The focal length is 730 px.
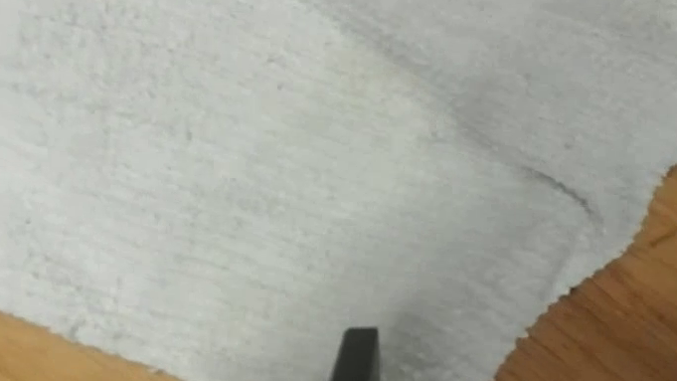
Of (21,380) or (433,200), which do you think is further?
(21,380)

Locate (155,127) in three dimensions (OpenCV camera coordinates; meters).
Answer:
(-0.053, -0.018, 0.228)

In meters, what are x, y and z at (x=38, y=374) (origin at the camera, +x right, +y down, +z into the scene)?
(-0.092, 0.057, 0.236)

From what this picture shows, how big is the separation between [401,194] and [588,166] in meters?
0.056

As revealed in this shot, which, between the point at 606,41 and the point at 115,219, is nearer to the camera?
the point at 606,41

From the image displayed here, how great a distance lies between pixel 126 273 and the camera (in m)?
0.229

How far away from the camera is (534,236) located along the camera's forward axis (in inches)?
8.26

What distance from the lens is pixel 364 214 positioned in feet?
0.722

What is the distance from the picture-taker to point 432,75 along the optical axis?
21.6 centimetres

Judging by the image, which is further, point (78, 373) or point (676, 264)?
point (78, 373)

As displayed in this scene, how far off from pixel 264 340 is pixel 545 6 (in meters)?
0.130

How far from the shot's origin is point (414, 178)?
217mm

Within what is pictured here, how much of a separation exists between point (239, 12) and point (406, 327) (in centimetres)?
10.5

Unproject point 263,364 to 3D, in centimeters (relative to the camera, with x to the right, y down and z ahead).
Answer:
(-2.3, 5.4, 22.5)

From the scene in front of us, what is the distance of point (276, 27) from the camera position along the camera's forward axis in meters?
0.224

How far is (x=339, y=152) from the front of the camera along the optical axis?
22.2cm

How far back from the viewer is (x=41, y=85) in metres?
0.230

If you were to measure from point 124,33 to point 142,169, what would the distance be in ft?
0.129

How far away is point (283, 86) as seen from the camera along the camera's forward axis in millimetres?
224

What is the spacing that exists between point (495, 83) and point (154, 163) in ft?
0.342

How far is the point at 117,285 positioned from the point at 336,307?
0.066 metres
